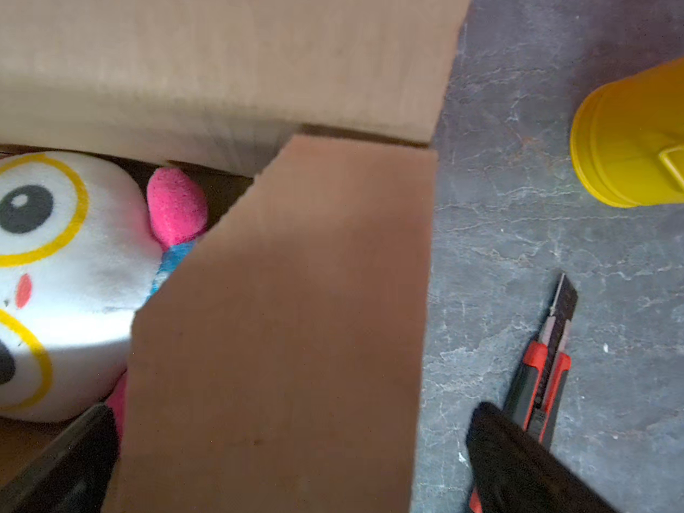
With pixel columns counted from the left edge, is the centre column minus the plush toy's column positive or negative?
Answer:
positive
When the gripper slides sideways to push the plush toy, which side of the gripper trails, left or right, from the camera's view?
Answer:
right
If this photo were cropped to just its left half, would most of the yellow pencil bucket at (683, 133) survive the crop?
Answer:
no
